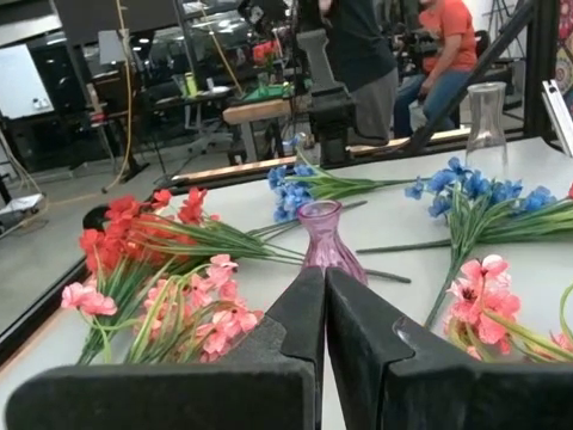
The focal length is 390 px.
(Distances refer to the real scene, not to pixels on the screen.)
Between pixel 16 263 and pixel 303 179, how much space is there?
124.83 inches

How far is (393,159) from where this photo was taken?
734 mm

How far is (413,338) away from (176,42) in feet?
16.40

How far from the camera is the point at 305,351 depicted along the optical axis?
0.06 m

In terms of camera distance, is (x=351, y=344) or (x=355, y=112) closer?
(x=351, y=344)

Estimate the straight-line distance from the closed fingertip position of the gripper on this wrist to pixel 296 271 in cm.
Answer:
33.5

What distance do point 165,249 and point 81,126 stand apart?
5.24m

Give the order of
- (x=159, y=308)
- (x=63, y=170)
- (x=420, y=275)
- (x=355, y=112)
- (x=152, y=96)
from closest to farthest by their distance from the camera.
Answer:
1. (x=159, y=308)
2. (x=420, y=275)
3. (x=355, y=112)
4. (x=152, y=96)
5. (x=63, y=170)

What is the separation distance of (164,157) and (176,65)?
3.641 feet

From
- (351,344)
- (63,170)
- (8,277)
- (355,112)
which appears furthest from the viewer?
(63,170)

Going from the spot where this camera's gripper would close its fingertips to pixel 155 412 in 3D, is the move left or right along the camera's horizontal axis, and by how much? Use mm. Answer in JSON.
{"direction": "left", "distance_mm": 23}

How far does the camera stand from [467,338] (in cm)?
27.8

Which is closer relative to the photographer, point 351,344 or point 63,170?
point 351,344

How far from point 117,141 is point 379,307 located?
5.26 m

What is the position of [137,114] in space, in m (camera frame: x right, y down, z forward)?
(-1.674, -1.135, 4.353)

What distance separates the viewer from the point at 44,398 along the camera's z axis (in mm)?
36

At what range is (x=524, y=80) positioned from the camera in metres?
0.68

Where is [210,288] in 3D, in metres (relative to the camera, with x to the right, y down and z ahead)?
(-0.071, 0.069, 0.363)

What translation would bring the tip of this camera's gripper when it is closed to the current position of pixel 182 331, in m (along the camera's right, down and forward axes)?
(-0.101, 0.081, 0.226)

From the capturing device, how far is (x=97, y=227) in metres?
0.69

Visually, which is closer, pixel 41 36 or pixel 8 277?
pixel 8 277

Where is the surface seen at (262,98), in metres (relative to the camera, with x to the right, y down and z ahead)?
(-0.139, -0.663, 2.209)

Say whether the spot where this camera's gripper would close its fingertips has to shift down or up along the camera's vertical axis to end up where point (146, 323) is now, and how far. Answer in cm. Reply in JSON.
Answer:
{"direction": "down", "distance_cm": 7.0}

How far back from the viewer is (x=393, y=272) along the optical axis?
1.332 feet

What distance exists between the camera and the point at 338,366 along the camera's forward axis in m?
0.09

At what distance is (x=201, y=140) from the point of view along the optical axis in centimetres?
487.7

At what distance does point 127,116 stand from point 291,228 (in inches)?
167.29
